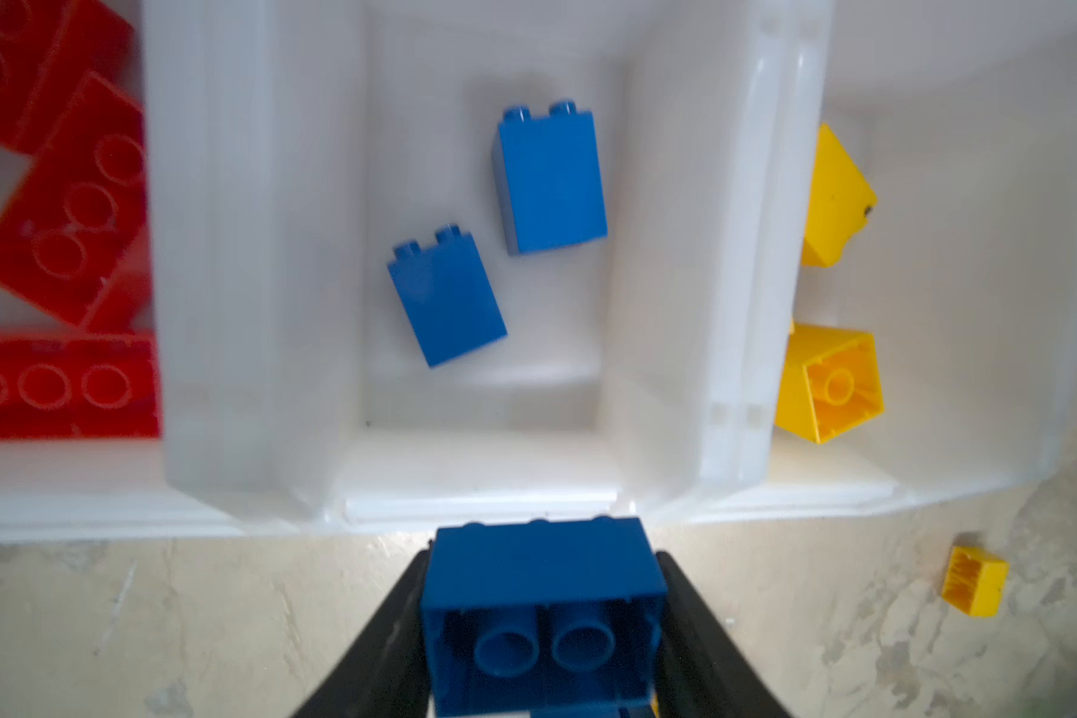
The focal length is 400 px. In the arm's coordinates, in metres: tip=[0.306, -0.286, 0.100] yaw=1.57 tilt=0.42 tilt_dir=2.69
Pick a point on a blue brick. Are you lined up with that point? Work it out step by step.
Blue brick: pixel (540, 597)
Spot straight below the gripper: (542, 579)
Offset right in the picture: about -0.003 m
Offset up in the picture: about 0.008 m, after correcting for the viewing angle (in raw pixels, the point is below the landing spot)
Picture right, in the arm's axes = (cos(yaw), sin(yaw)) = (cos(1.57), sin(1.57)) = (0.001, 1.000)
Picture up, in the arm's axes = (-sin(yaw), cos(yaw)) = (-1.000, 0.001)
Move = offset right * picture right + offset up * picture up = -0.003 * (0.001, 1.000) + 0.008 * (-1.000, 0.001) = (-0.008, -0.003) m
New position = tip + move = (0.306, -0.286) + (-0.008, -0.003) = (0.298, -0.289) m
Distance to move = sqrt((-0.008)^2 + (-0.003)^2) = 0.009 m
Lined up (within 0.02 m)? 0.009 < 0.02, so yes
